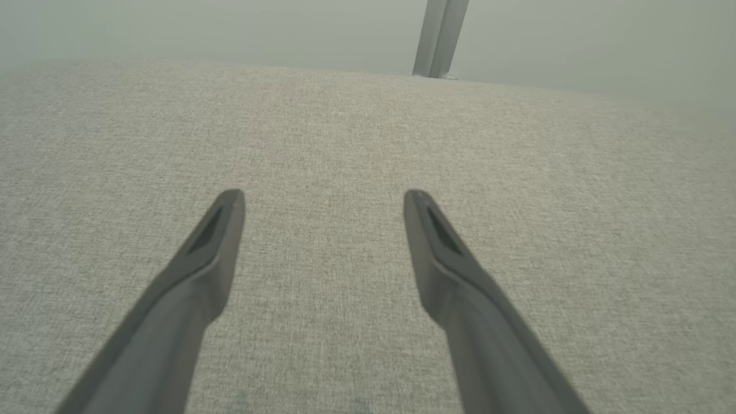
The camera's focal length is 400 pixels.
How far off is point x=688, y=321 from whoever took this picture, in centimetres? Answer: around 21.4 centimetres
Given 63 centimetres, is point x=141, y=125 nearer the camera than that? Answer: yes
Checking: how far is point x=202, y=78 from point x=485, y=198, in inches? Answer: around 10.8 inches
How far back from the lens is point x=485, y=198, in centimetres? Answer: around 26.1 centimetres
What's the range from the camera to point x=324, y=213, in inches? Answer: around 9.1 inches
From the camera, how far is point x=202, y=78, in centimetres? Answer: around 35.5 centimetres
